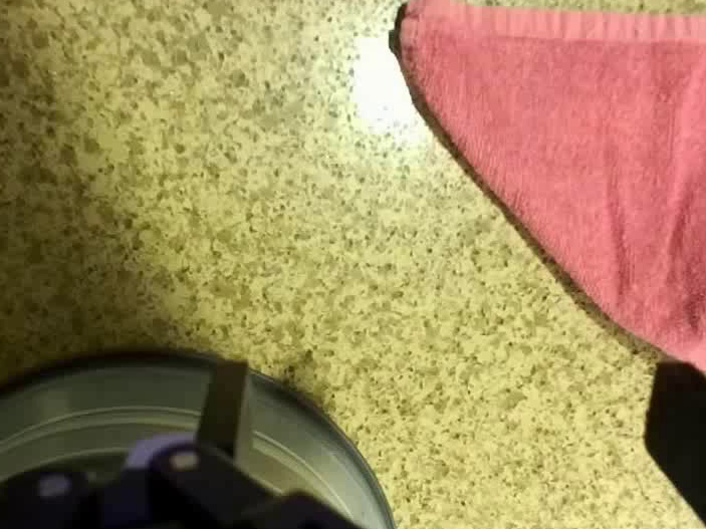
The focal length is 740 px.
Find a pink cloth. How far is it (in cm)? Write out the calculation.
Pixel: (677, 137)
Endpoints: (655, 345), (679, 16)
Size in the image = sqrt((679 - 655)**2 + (345 - 16)**2) = 330 px
True size ~ 15.6 cm
Depth = focal length * true size / size in the image = 740 * 15.6 / 330 = 35.0 cm
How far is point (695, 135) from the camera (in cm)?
35.5
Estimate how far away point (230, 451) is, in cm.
12.5
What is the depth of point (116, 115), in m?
0.329
